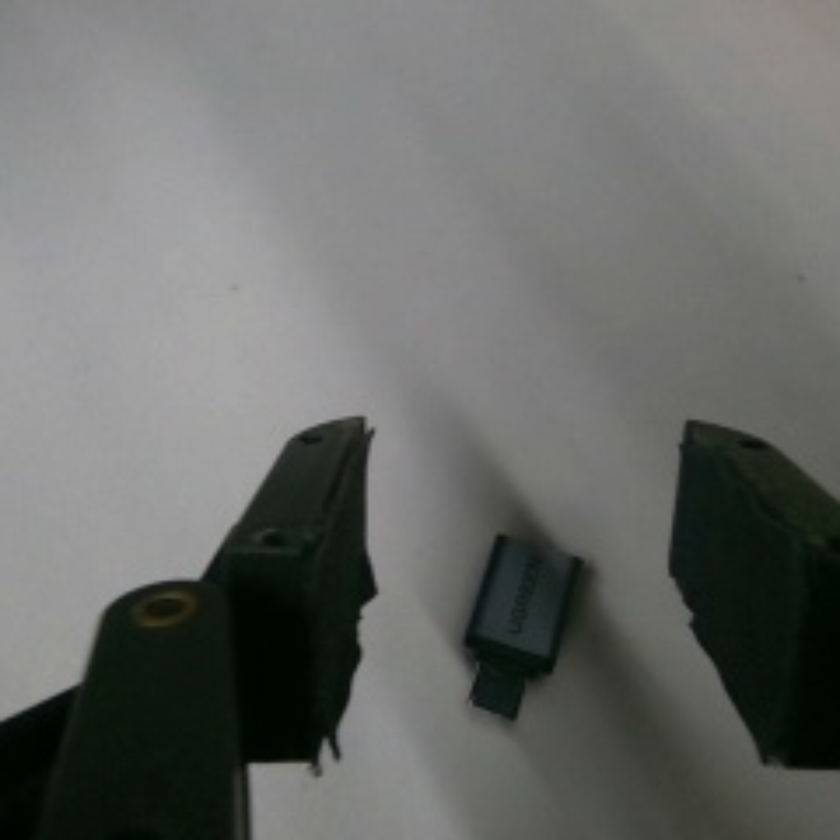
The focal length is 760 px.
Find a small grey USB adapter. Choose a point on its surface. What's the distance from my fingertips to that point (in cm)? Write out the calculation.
Where the fingertips would meet: at (507, 464), depth ≈ 11.2 cm
Small grey USB adapter: at (519, 614), depth ≈ 11.7 cm
Forward = object depth − fingertip depth = 11.7 − 11.2 = 0.5 cm
Right of the fingertips ≈ 0.2 cm
Down from the fingertips ≈ 2.3 cm
Total distance = √(forward² + right² + down²) = √(0.5² + 0.2² + 2.3²) = 2.4 cm
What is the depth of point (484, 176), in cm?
15.0
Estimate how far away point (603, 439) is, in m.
0.132
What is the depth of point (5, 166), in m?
0.166
